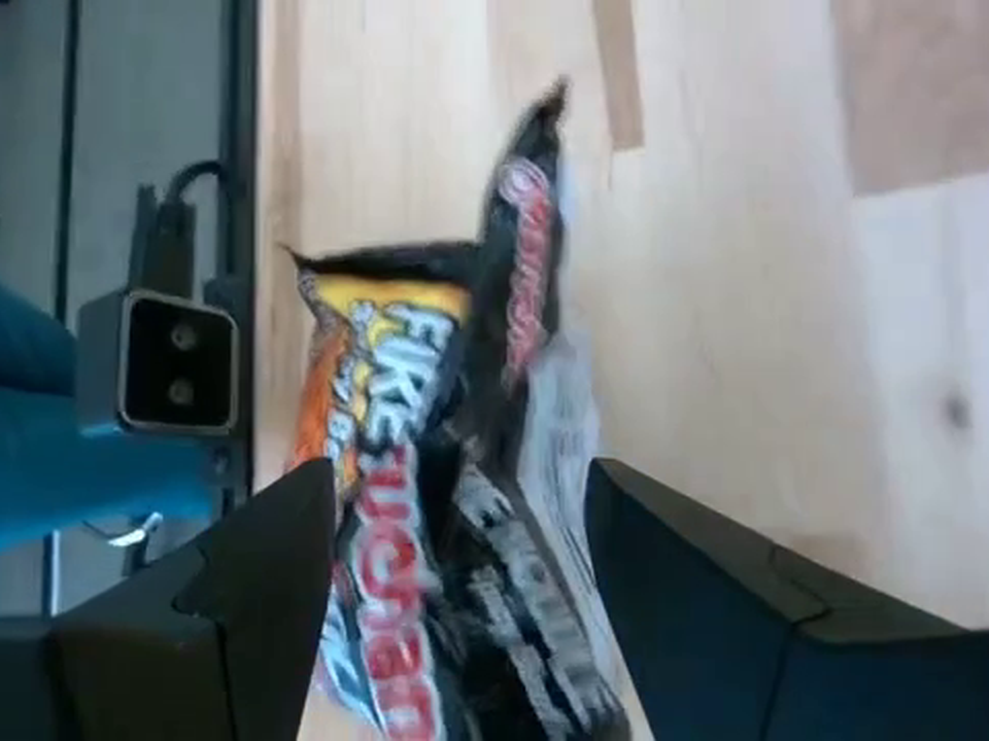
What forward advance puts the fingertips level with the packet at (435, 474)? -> About 0.009 m.
